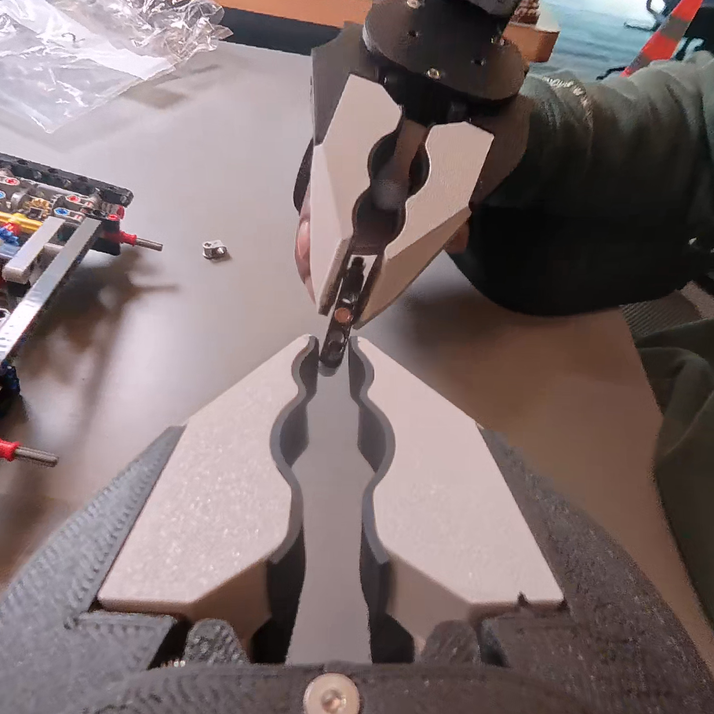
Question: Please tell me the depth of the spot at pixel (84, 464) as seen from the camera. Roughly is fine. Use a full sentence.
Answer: The spot at pixel (84, 464) is at a depth of 20 cm.

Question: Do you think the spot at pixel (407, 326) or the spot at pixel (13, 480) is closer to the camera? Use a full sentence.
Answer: Comparing the spot at pixel (407, 326) with the spot at pixel (13, 480), the nearer to the camera is the spot at pixel (13, 480).

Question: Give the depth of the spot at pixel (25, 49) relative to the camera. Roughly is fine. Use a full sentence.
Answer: The camera is separated from the spot at pixel (25, 49) by 42 cm.

